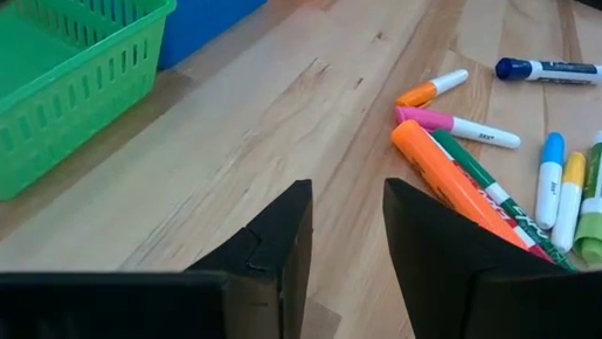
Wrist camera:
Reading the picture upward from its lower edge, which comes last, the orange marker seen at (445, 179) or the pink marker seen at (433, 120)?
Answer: The pink marker
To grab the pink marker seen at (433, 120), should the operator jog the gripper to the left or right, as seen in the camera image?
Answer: Right
